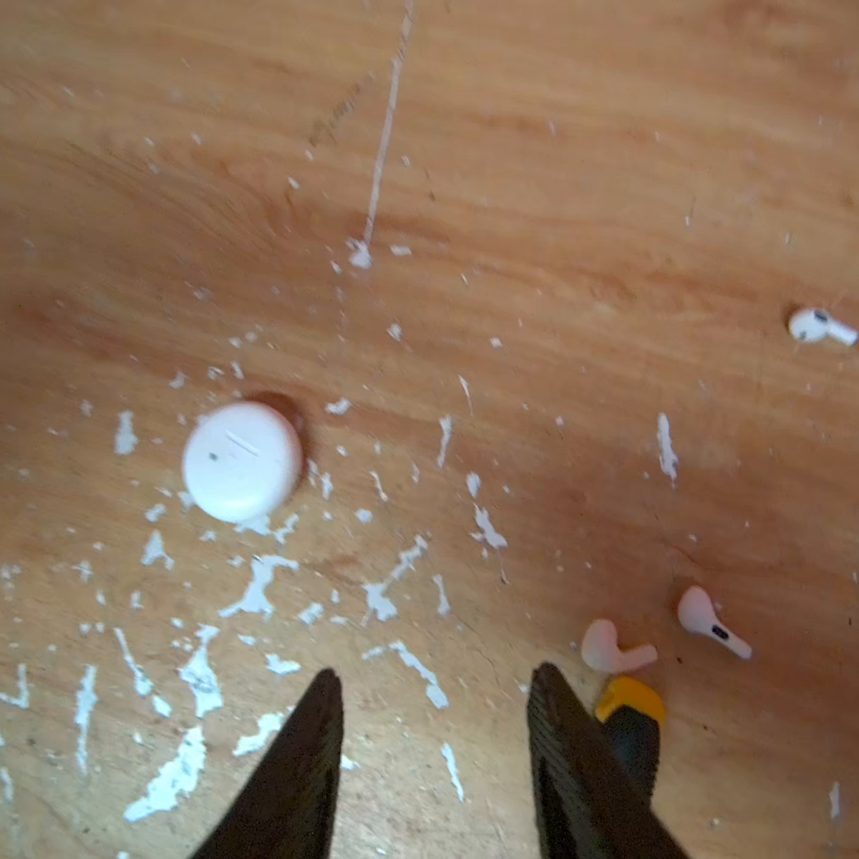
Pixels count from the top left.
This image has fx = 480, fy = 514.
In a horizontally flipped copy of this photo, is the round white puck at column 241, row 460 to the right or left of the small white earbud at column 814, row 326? right
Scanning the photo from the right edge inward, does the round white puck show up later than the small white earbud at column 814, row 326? yes
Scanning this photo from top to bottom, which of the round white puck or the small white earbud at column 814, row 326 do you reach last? the round white puck
